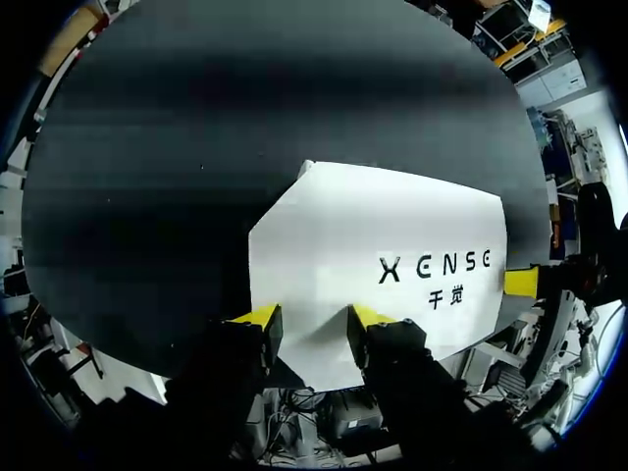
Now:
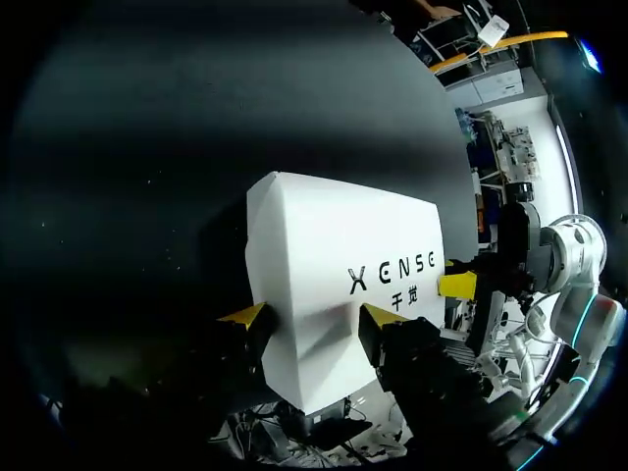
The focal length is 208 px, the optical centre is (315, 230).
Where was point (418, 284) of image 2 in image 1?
[466, 283]
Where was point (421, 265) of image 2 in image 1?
[472, 263]
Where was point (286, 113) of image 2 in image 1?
[329, 101]
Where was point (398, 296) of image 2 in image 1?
[438, 294]
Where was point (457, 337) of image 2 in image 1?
[514, 362]
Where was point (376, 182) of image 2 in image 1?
[430, 170]
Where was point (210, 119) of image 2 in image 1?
[255, 110]
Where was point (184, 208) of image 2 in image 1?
[229, 185]
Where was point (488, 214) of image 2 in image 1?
[564, 228]
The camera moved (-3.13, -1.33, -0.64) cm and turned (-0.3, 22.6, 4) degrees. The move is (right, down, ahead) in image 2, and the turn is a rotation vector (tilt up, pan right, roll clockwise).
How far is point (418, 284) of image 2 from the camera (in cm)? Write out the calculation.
In image 1: (466, 283)
Lens distortion: too large to triangulate
Depth ≈ 15.8 cm
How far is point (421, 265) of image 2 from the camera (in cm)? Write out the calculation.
In image 1: (472, 263)
Lens distortion: too large to triangulate
Depth ≈ 16.3 cm
